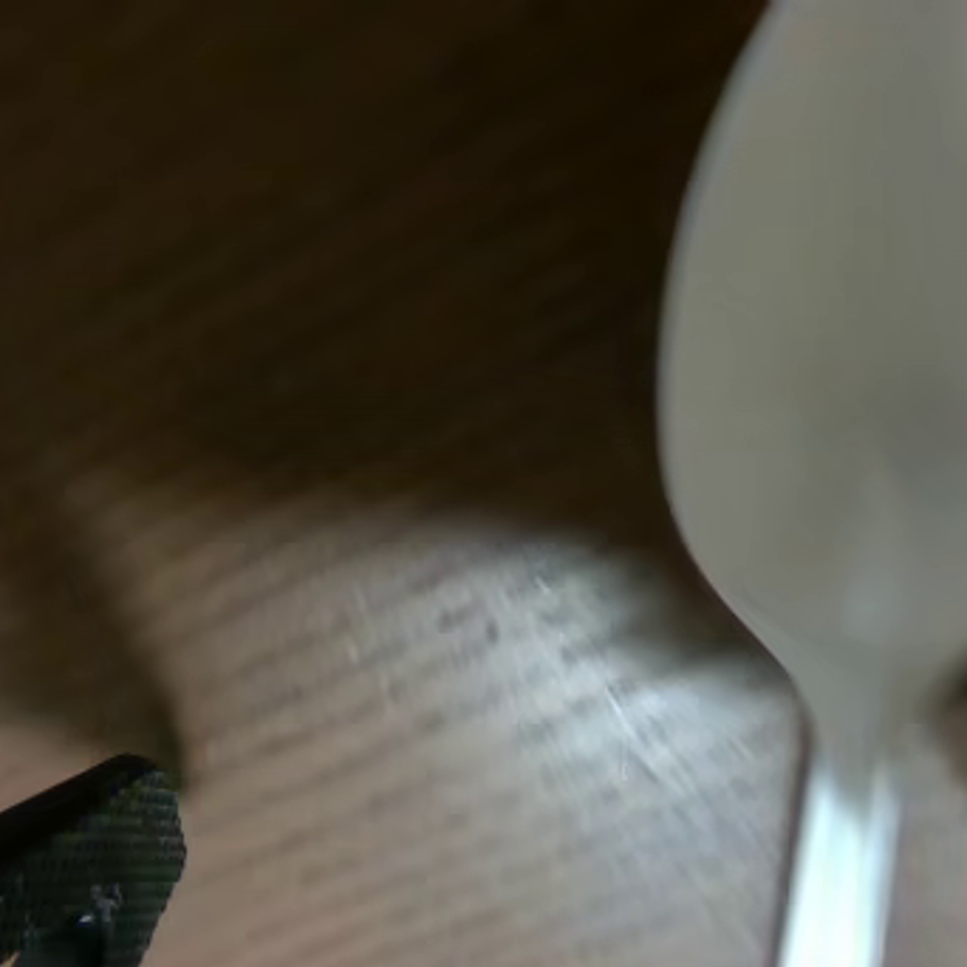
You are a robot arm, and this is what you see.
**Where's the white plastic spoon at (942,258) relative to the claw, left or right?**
Right

